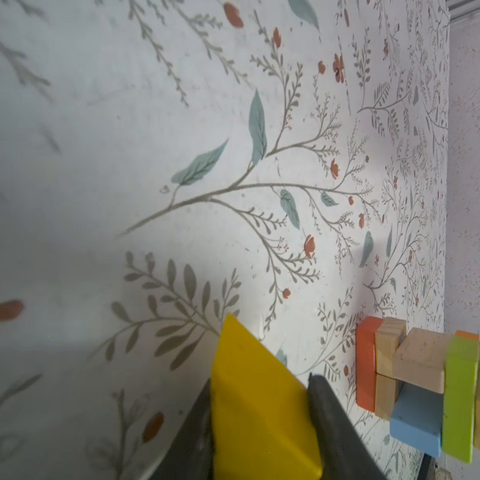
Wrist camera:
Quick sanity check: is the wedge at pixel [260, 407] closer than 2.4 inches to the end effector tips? yes
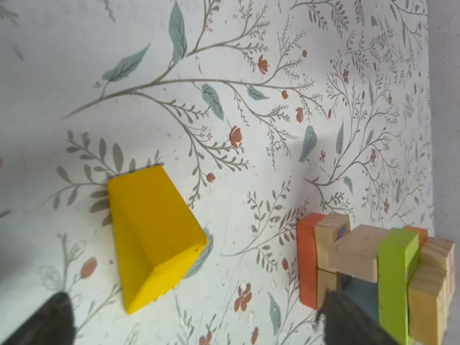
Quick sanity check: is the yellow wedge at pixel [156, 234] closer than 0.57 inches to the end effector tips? no
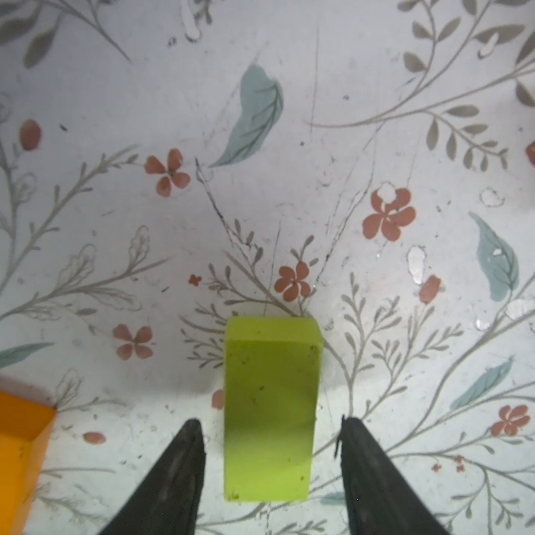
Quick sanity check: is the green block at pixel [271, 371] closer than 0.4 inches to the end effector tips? no
